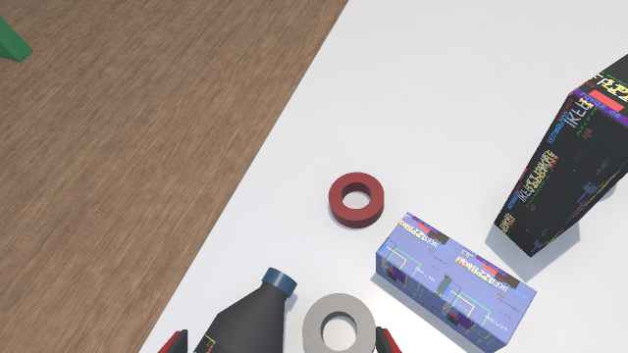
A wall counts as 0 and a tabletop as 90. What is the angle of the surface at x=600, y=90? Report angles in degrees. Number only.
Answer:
90
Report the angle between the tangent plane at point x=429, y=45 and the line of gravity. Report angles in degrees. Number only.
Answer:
90
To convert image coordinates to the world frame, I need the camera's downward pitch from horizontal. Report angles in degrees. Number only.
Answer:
56
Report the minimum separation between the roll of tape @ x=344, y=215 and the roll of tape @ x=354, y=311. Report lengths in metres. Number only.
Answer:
0.073
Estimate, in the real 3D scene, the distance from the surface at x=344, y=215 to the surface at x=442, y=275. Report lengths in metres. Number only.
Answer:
0.114
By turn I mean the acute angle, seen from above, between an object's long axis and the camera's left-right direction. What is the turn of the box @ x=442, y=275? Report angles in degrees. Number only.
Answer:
41
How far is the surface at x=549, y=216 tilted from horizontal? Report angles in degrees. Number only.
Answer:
90
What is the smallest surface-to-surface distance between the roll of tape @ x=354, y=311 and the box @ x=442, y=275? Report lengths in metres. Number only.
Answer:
0.034
